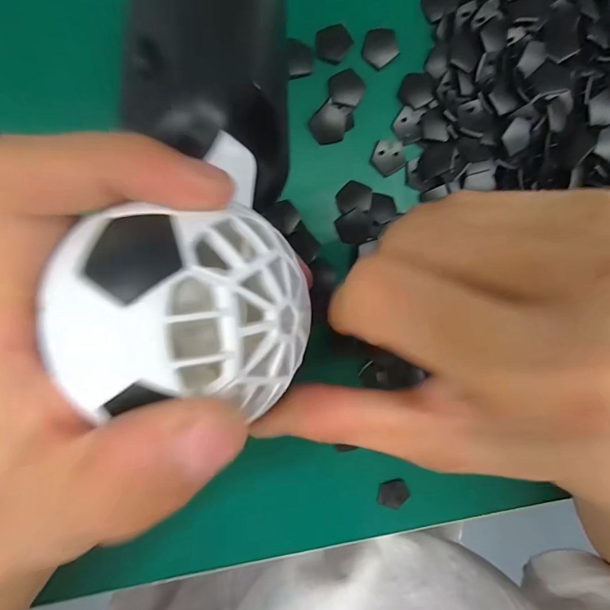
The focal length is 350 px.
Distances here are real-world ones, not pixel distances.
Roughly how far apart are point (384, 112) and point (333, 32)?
0.048m

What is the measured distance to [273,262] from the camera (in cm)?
7.6

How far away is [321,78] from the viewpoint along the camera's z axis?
18.6 cm

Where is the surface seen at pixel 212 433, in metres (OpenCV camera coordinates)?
(-0.017, 0.024, 0.065)

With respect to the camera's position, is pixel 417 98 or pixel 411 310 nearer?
pixel 411 310

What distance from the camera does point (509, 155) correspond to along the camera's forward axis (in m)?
0.187

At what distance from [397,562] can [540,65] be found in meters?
0.334

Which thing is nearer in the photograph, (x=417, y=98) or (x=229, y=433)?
(x=229, y=433)

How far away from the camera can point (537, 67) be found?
0.188 m

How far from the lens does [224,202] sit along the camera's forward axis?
0.246 feet

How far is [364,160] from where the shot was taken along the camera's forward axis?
194mm

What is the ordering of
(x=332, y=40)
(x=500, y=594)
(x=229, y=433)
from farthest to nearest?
(x=500, y=594) > (x=332, y=40) > (x=229, y=433)

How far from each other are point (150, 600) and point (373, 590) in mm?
154

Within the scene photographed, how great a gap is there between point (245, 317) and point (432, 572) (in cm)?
28.6

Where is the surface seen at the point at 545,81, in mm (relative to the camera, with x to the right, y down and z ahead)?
(129, -120, 186)

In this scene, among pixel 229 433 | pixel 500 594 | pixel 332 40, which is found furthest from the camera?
pixel 500 594

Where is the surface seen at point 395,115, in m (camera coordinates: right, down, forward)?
(0.050, -0.105, 0.192)

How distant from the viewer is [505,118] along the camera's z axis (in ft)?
0.603

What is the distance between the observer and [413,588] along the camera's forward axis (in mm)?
244

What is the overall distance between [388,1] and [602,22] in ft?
0.392

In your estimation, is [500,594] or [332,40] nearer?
[332,40]

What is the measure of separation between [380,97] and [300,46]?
1.98 inches

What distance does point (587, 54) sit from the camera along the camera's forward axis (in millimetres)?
187
